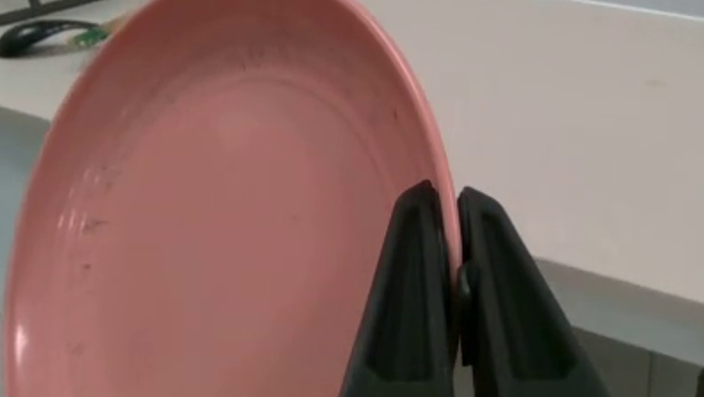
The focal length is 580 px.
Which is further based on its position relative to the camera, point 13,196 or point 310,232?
point 13,196

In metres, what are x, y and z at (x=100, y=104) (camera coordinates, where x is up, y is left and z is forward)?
(0.031, 0.083, 0.199)

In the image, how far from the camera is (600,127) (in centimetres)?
44.3

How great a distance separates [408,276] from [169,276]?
116 millimetres

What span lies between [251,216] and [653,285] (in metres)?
0.228

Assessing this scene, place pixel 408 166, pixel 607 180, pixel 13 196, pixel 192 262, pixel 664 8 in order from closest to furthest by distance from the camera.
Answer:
pixel 408 166 → pixel 192 262 → pixel 607 180 → pixel 13 196 → pixel 664 8

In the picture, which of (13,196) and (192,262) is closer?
(192,262)

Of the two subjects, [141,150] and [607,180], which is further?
[607,180]

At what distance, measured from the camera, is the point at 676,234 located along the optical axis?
330 mm

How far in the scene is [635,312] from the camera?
29.9cm

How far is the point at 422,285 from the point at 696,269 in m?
0.278

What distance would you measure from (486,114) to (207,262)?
13.02 inches

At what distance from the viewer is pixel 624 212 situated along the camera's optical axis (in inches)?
13.69

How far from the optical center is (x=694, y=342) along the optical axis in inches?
11.79

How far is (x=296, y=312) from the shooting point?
0.158 meters

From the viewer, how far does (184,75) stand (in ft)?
0.623

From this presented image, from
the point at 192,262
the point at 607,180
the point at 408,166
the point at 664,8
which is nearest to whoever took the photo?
the point at 408,166

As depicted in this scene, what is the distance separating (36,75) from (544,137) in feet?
1.411

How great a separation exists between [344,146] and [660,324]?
0.239 metres

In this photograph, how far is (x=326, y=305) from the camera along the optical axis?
0.151m

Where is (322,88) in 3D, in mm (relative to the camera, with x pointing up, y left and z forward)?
(30, 8, 159)

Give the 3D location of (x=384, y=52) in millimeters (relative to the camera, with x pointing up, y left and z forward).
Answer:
(32, -7, 128)

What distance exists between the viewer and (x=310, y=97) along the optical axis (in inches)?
6.40
